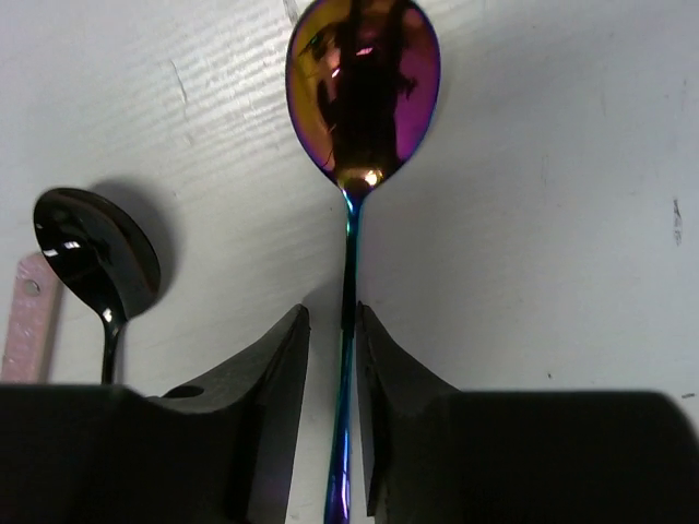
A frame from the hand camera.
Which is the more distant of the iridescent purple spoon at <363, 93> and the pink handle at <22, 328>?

The pink handle is the farther one.

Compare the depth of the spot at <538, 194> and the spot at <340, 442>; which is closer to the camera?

Looks like the spot at <538, 194>.

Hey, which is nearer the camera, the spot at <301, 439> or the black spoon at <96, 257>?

The black spoon at <96, 257>, I think.

